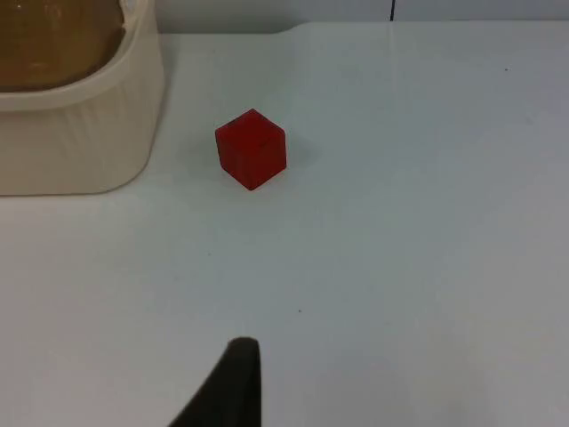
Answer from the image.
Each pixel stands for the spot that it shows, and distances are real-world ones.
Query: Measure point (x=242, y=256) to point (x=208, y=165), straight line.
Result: 13.0 cm
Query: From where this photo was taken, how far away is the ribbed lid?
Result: I can't find the ribbed lid in this picture.
